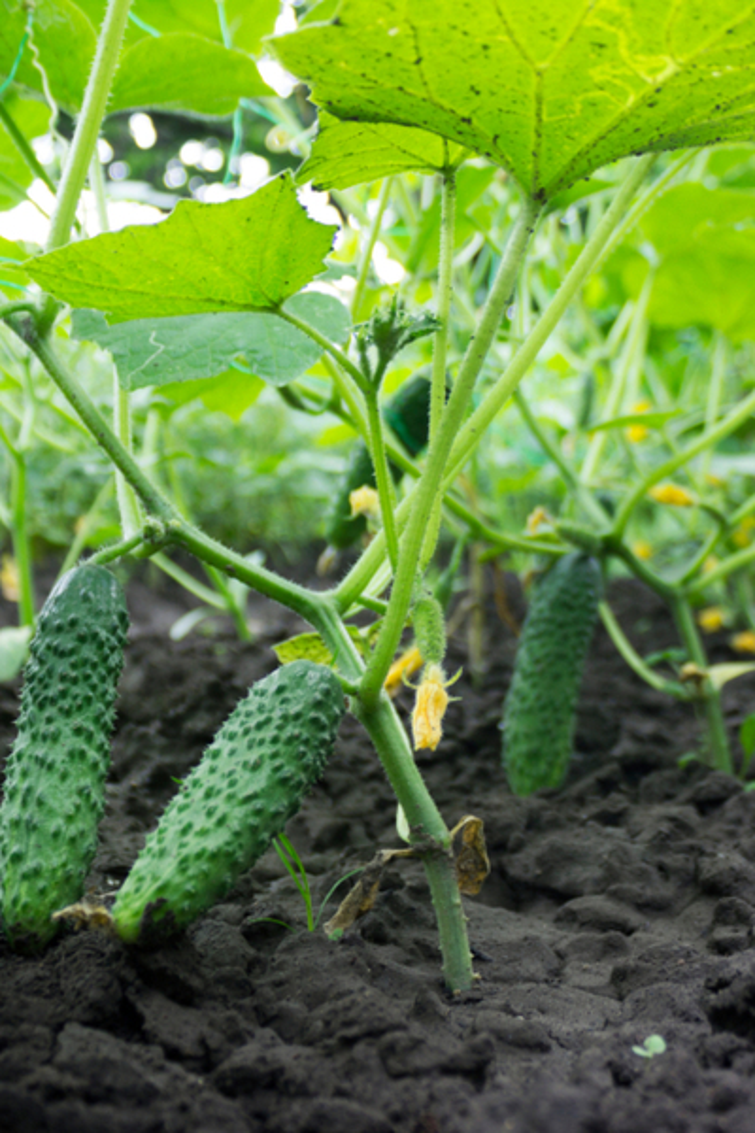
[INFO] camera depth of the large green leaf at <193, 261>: 408 mm
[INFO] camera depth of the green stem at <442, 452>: 400 mm
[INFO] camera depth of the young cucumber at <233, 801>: 400 mm
